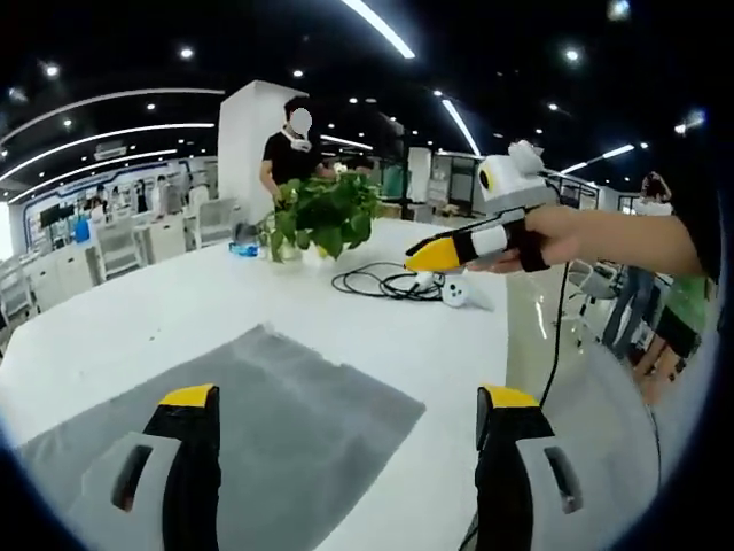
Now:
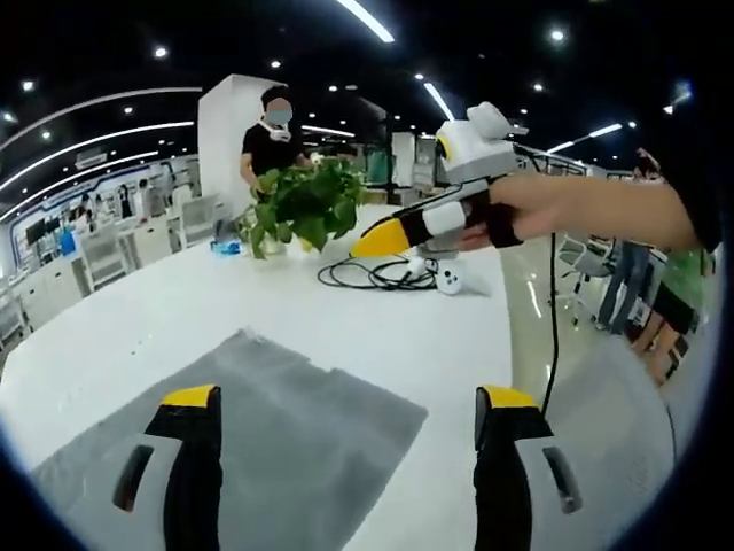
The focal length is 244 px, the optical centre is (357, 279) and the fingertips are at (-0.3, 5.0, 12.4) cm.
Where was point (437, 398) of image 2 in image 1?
[436, 396]
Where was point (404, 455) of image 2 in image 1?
[401, 442]
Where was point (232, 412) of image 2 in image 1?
[245, 397]
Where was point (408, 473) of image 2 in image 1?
[405, 459]
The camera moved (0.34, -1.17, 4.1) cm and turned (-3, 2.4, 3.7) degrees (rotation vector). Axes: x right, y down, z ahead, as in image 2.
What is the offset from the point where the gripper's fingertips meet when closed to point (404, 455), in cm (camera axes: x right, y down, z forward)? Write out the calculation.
In image 1: (401, 442)
Lens distortion: too large to triangulate
Depth ≈ 20.9 cm
Right of the camera ≈ 5.0 cm
Down from the camera ≈ 18.9 cm
Offset = (right, down, depth) - fingertips = (5.0, 18.9, 20.9) - (-0.3, 5.0, 12.4) = (5.3, 13.9, 8.5) cm
Between the fingers? no
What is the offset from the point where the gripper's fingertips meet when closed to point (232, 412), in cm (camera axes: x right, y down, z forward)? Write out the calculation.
In image 1: (245, 397)
Lens distortion: too large to triangulate
Depth ≈ 24.5 cm
Right of the camera ≈ -15.9 cm
Down from the camera ≈ 16.9 cm
Offset = (right, down, depth) - fingertips = (-15.9, 16.9, 24.5) - (-0.3, 5.0, 12.4) = (-15.6, 11.9, 12.1) cm
Between the fingers? no
